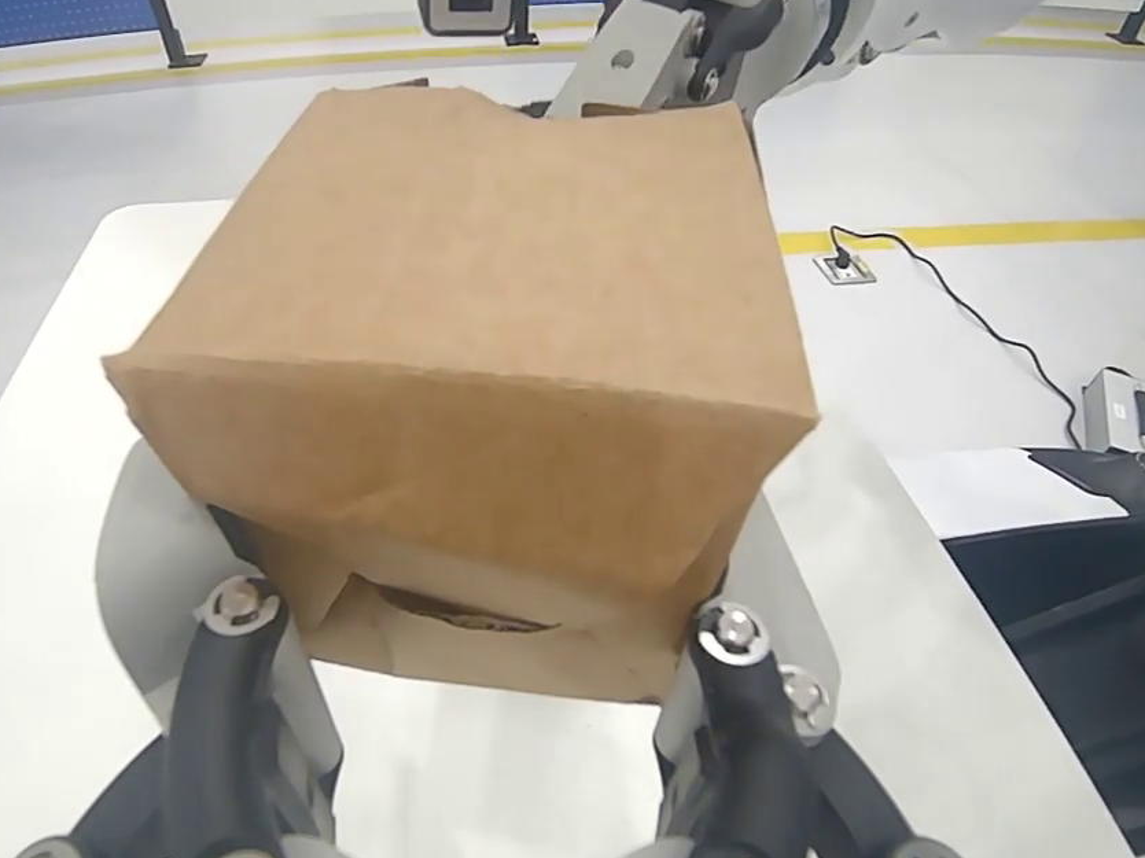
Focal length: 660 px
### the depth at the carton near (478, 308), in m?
0.079 m

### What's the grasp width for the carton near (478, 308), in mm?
81 mm

